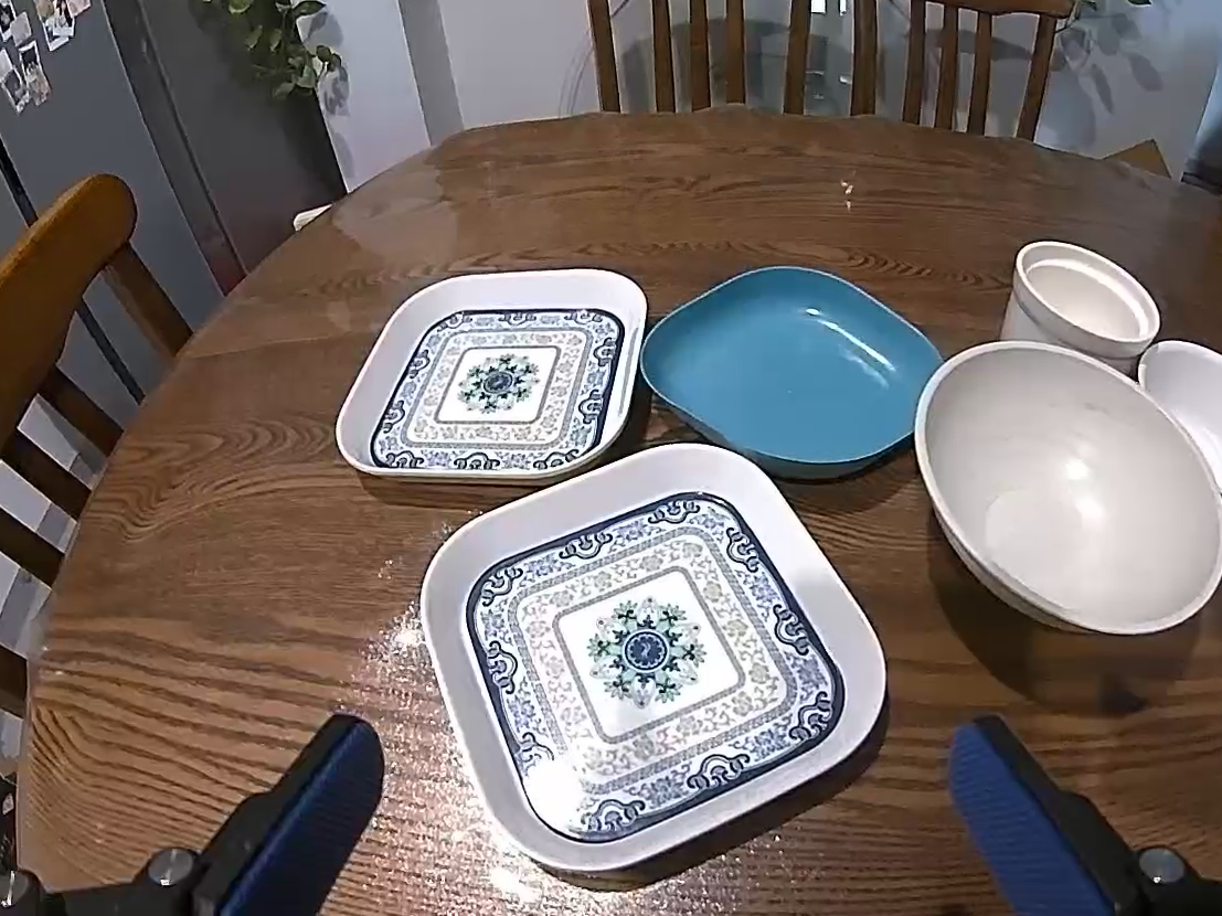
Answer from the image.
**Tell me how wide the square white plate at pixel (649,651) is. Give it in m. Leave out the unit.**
0.150

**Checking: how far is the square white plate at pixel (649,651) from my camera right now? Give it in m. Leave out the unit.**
0.245

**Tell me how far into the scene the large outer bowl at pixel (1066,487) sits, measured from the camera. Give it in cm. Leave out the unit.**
27.0

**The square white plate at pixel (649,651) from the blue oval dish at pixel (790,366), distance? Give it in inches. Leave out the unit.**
6.4

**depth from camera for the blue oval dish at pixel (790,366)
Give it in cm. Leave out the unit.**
32.6

